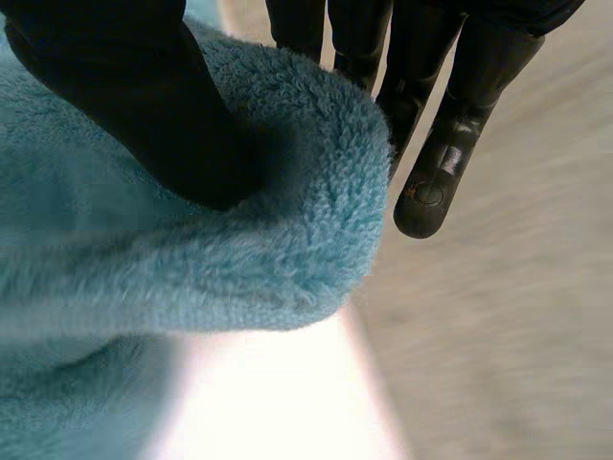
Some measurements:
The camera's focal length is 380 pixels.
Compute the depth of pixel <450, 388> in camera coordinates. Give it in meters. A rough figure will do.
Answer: 0.54
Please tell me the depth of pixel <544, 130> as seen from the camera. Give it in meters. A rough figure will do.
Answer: 0.51
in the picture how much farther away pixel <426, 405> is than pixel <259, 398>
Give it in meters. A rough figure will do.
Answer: 0.19
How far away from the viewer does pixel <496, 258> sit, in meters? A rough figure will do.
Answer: 0.52
